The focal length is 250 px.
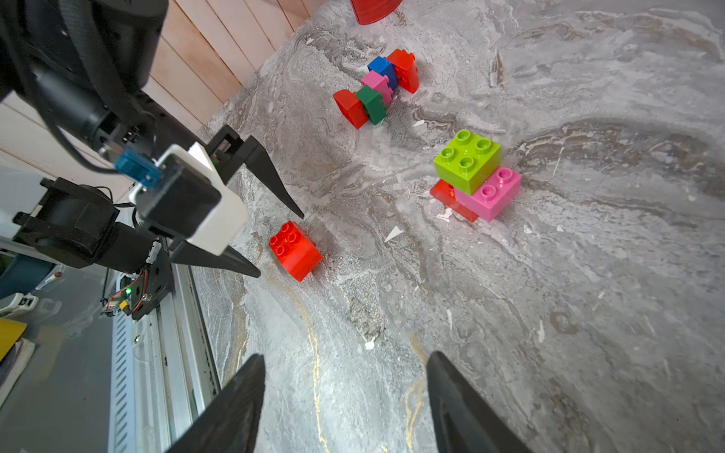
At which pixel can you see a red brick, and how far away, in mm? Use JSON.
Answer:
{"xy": [446, 197], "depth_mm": 220}

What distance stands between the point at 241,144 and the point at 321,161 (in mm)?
138

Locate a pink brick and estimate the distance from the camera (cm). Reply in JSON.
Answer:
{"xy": [493, 197], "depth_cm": 17.5}

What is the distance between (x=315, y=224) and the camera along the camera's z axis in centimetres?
29.3

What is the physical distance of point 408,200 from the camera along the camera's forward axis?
9.95 inches

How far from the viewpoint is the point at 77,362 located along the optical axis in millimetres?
379

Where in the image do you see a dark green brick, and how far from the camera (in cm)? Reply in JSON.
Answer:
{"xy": [372, 102], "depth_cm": 30.2}

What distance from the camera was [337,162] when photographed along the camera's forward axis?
325mm

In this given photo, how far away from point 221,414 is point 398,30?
1.594ft

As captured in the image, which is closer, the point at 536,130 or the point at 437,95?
the point at 536,130

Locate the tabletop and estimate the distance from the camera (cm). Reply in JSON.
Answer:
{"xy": [588, 314], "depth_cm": 15.8}

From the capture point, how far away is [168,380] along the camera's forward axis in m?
0.283

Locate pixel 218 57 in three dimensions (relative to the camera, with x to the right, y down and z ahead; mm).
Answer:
(-296, -353, 578)

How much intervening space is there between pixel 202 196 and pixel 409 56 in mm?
291

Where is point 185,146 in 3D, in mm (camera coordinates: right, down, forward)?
(-124, -55, 194)

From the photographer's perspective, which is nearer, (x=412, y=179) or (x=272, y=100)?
(x=412, y=179)

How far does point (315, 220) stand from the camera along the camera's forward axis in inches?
11.62

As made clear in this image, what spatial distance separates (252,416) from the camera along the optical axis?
8.2 cm

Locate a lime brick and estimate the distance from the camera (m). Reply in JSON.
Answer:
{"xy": [467, 161], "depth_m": 0.173}

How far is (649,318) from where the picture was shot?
0.146 metres

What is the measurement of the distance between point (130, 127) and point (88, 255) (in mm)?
254

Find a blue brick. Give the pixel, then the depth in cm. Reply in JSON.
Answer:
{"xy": [382, 67], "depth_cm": 31.9}

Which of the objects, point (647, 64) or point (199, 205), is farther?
point (647, 64)
